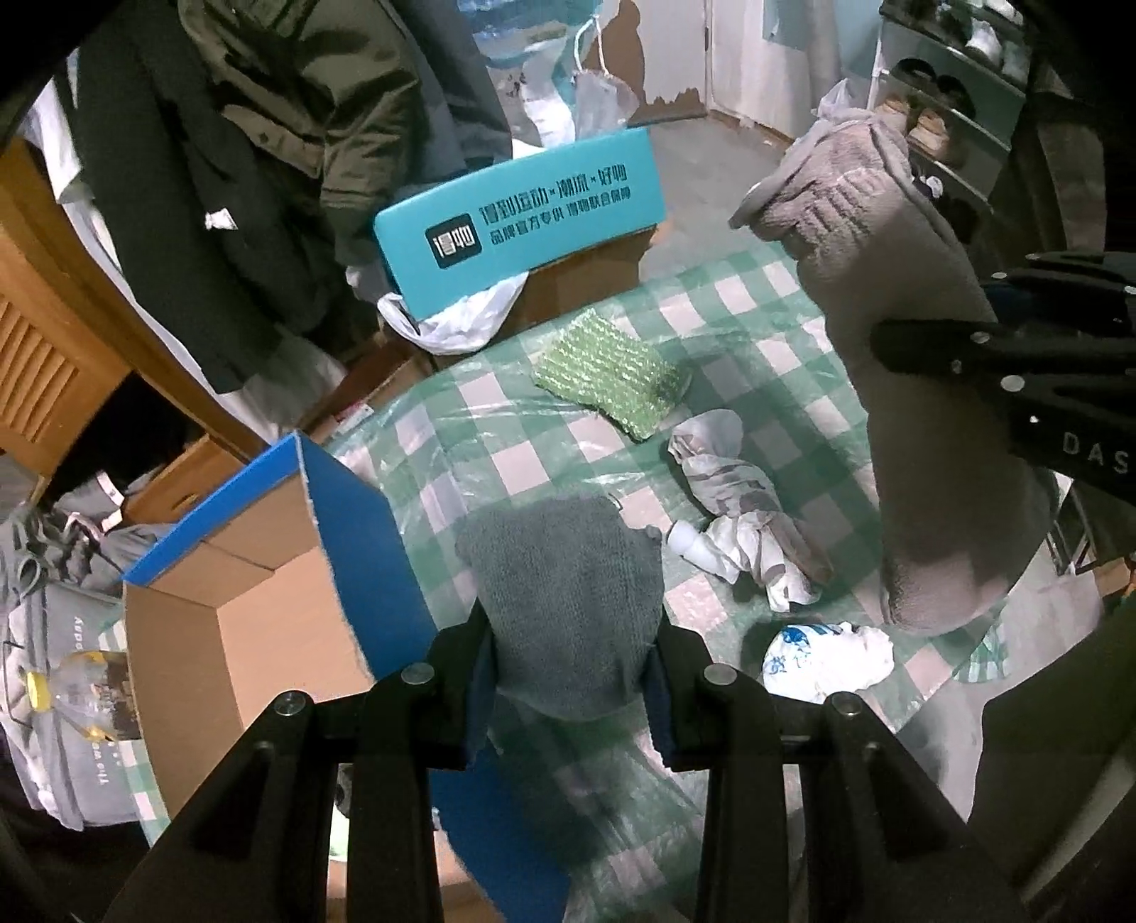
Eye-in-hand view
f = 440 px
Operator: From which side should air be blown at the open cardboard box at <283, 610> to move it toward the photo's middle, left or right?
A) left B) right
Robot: A
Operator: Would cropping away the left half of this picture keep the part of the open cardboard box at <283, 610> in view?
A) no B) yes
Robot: A
